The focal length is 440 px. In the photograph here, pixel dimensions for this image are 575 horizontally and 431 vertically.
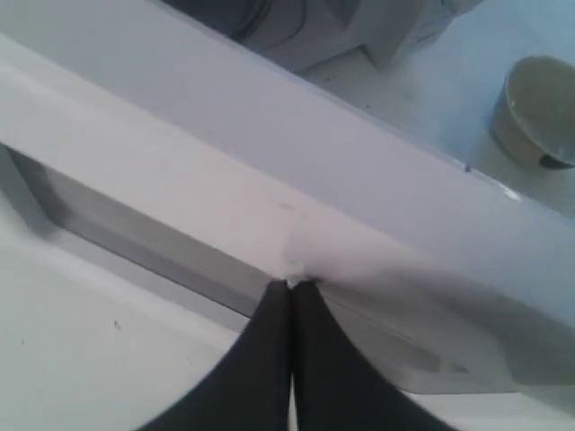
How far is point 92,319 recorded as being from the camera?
302 mm

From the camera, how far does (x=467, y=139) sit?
1.495 feet

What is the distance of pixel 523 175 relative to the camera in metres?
0.45

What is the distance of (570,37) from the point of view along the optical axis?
582 millimetres

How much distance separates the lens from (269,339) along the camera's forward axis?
8.6 centimetres

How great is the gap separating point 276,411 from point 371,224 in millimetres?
39

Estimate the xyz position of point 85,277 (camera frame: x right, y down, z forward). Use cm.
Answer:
(-14.0, 5.7, 31.3)

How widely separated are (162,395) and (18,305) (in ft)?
0.37

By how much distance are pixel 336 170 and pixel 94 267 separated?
268mm

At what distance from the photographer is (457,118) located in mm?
466

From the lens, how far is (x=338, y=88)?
440mm

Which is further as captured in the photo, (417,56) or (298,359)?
(417,56)

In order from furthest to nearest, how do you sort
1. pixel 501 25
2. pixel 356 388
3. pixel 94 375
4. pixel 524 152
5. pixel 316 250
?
1. pixel 501 25
2. pixel 524 152
3. pixel 94 375
4. pixel 316 250
5. pixel 356 388

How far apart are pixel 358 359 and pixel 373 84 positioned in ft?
1.35

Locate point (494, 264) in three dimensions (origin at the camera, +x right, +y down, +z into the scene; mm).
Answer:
(43, 14, 91)

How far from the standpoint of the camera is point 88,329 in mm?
299

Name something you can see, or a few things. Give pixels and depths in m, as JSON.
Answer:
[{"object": "bowl", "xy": [538, 106], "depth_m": 0.467}]

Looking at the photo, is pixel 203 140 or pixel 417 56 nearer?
pixel 203 140
